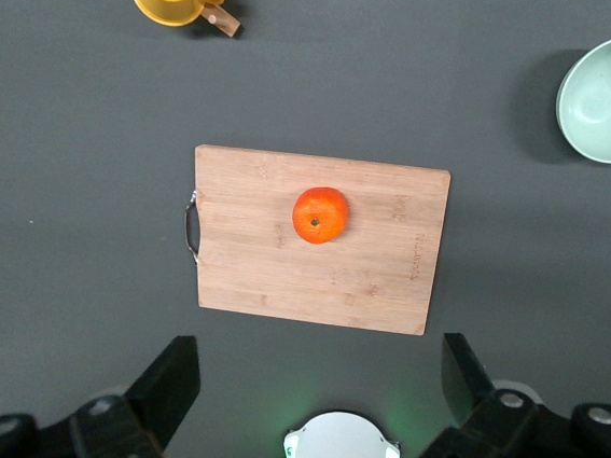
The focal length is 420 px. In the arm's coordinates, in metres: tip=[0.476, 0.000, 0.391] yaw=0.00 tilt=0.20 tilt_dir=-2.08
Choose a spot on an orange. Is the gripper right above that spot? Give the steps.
Orange: at (320, 213)
Going straight down, the gripper lands at: (368, 174)
Gap right in the image ≈ -0.055 m
Gap up in the image ≈ -0.036 m
Image right, in the arm's axes = (cos(yaw), sin(yaw)) = (cos(0.00), sin(0.00)) = (1.000, 0.000)
Image up, in the arm's axes = (-sin(yaw), cos(yaw)) = (0.000, 1.000)
Move = gap right · image right + gap up · image up = -0.055 · (1.000, 0.000) + (-0.036) · (0.000, 1.000) = (-0.055, -0.036) m
New position = tip + move = (0.476, 0.000) + (-0.055, -0.036) = (0.421, -0.036) m
Length of the move = √((-0.055)² + (-0.036)²) = 0.066 m
Lined up (within 0.02 m)? 0.066 ≥ 0.02, so no
